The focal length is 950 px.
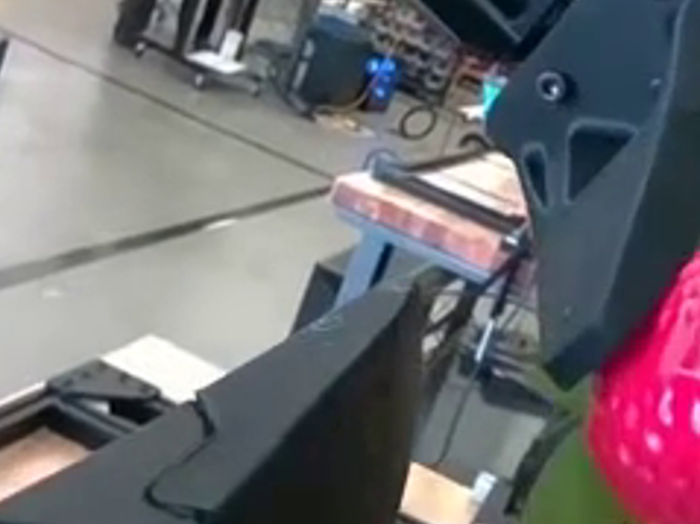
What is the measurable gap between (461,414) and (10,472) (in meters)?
1.965

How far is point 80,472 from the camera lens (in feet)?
0.236

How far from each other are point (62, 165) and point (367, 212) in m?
2.557

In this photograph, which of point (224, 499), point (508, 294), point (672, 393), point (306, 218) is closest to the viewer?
point (224, 499)

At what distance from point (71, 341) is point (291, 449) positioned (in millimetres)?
2799

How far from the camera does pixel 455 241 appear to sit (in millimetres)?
1684

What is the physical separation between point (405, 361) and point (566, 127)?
65mm

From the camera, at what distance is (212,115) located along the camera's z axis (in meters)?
5.421

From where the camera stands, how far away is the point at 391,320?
0.322 feet

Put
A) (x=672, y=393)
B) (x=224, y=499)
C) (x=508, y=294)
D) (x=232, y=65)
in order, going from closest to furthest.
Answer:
(x=224, y=499) → (x=672, y=393) → (x=508, y=294) → (x=232, y=65)

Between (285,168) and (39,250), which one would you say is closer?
(39,250)

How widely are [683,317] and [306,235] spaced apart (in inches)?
159.11

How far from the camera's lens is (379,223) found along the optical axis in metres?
1.731

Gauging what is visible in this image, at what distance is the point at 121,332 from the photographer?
2.910 m

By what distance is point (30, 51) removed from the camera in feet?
17.485

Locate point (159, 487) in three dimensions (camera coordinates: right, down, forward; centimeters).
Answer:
(-1.2, 1.5, 6.8)

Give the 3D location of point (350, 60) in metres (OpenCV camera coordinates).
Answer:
(0.011, -1.208, 5.721)

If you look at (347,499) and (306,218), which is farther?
(306,218)

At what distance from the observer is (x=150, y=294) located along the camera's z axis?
10.461 feet

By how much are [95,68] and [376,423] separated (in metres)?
5.643

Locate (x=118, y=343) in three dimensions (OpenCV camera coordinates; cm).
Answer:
(-61.2, 21.7, 283.0)

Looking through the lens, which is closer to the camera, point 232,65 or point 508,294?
point 508,294

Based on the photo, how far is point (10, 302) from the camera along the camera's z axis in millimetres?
2873
